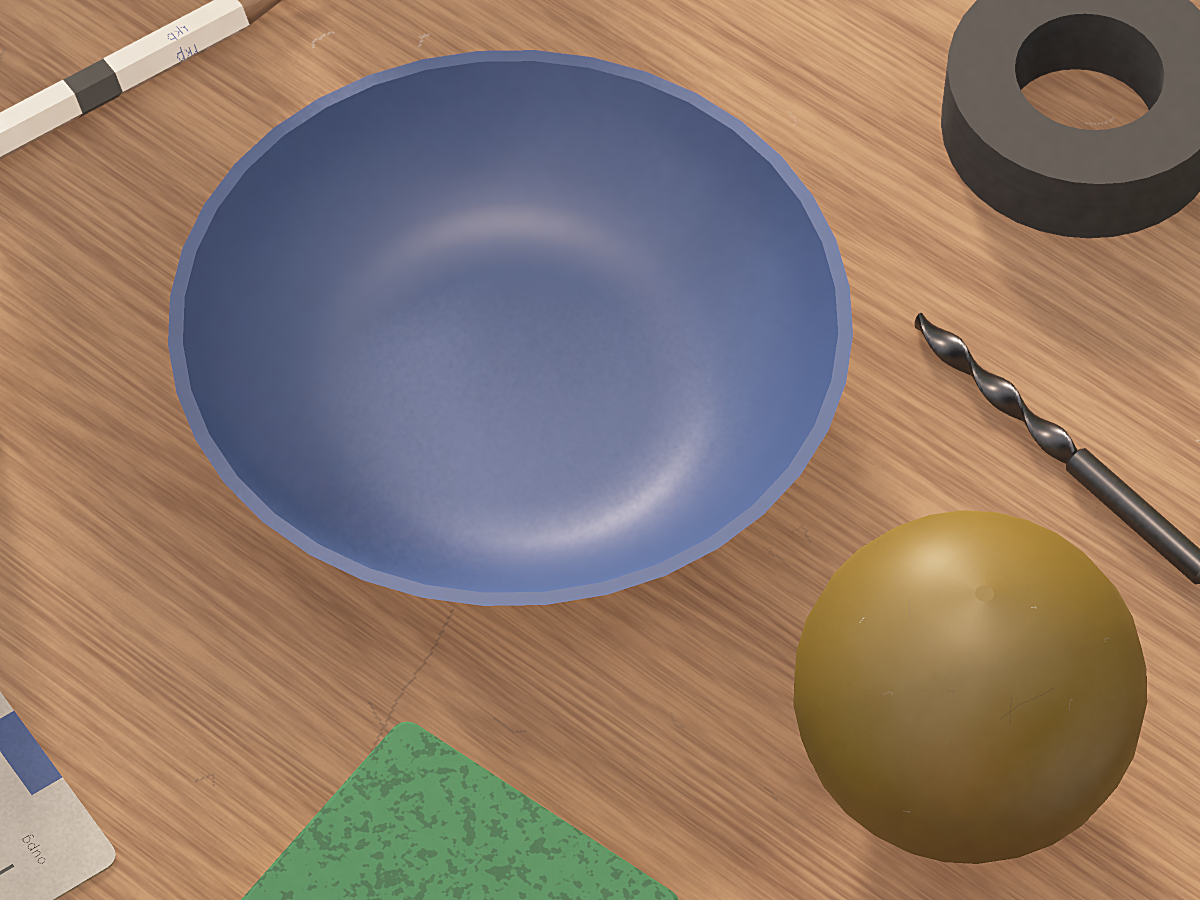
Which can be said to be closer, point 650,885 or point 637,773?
point 650,885

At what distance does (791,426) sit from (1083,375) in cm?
7.1

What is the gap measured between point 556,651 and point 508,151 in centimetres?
11.7

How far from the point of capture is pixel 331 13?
3.014ft

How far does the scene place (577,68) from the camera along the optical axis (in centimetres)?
87.5

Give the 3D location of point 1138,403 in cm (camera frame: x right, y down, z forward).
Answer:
(11.2, -1.0, 86.2)

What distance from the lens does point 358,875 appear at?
0.76 m

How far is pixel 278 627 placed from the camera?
2.722 ft

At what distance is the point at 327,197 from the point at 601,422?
0.08m

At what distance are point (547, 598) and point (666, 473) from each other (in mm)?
56

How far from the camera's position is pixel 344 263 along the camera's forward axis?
2.857ft

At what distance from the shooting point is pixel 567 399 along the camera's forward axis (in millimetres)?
856

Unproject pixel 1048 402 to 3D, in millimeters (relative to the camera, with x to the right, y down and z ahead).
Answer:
(93, -10, 862)

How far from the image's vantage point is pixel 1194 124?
2.883 ft

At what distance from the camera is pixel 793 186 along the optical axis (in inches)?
33.75

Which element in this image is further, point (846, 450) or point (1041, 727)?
point (846, 450)

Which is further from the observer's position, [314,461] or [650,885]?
[314,461]
